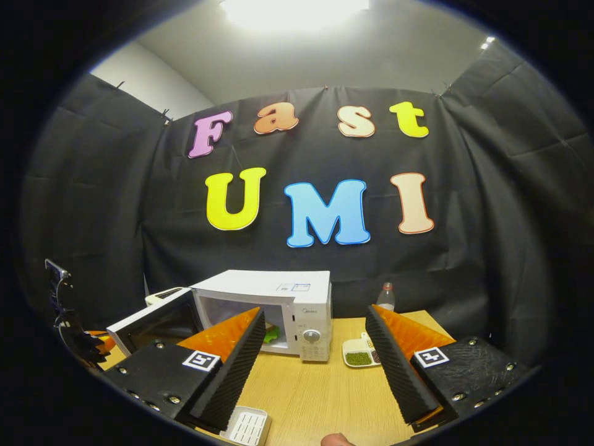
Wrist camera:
(1) Less than 80 cm between the lens and the microwave at x=286, y=291? True or false?
Solution: true
(2) How far from the camera would you say the compartment dish at x=361, y=357 is? Report lengths in cm. Use a full sentence.
Solution: Judging by eye, the compartment dish at x=361, y=357 is 41.2 cm from the camera.
(3) Between the spot at x=315, y=324 and the food at x=271, y=335, what's closest to the camera? Use a full sentence.
Solution: When the spot at x=315, y=324 and the food at x=271, y=335 are compared by distance to the camera, the closer is the spot at x=315, y=324.
(4) Could you estimate how far the bottle at x=386, y=297 is from the camera? Report lengths in cm. Use a full sentence.
Solution: The bottle at x=386, y=297 has a depth from the camera of 56.0 cm.
(5) Does the spot at x=235, y=156 appear deeper in the image than the spot at x=310, y=376? True or false?
Solution: true
(6) Can you estimate how far the food at x=271, y=335 is from the microwave at x=286, y=291? Report lengths in cm. Use a full sentence.
Solution: The real-world distance between the microwave at x=286, y=291 and the food at x=271, y=335 is approximately 19.6 cm.
(7) By how much does the camera's distance to the spot at x=279, y=241 exceed its distance to the spot at x=227, y=309? Report lengths in cm. Use a full sentence.
Solution: The difference in camera distance, the spot at x=279, y=241 minus the spot at x=227, y=309, is 25.6 cm.
(8) What's the camera-distance offset of the spot at x=187, y=155 beyond the spot at x=268, y=266? Report lengths in cm. Use a full sentence.
Solution: From the camera, the spot at x=187, y=155 is more distant than the spot at x=268, y=266 by 13.7 cm.
